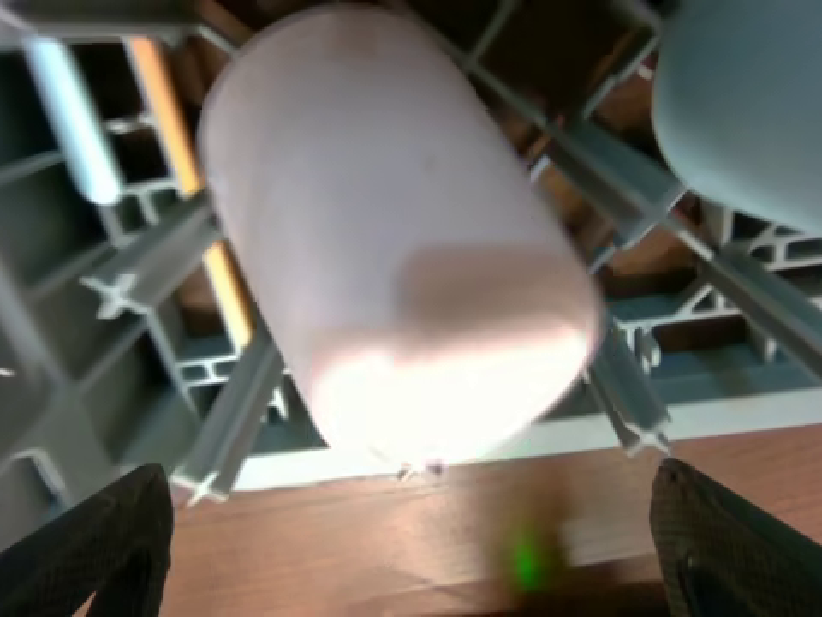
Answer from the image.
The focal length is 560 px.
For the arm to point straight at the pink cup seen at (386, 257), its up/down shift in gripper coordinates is 0.04m up.
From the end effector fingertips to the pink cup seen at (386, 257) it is 0.04m.
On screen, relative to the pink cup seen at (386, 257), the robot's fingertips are lower.
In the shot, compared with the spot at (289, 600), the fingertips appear higher.
